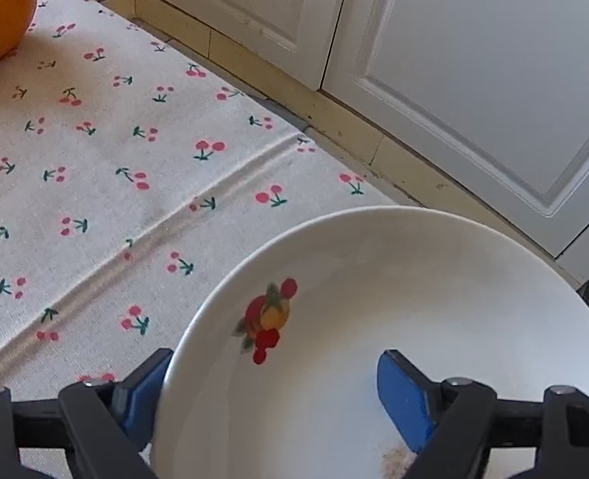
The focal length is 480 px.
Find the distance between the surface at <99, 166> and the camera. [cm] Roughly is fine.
21cm
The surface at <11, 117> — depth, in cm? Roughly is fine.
22cm
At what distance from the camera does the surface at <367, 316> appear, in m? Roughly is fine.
0.16m
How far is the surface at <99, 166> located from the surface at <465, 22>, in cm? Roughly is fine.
65cm
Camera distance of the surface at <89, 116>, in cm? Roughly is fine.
23cm
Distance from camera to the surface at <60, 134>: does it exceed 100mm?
yep
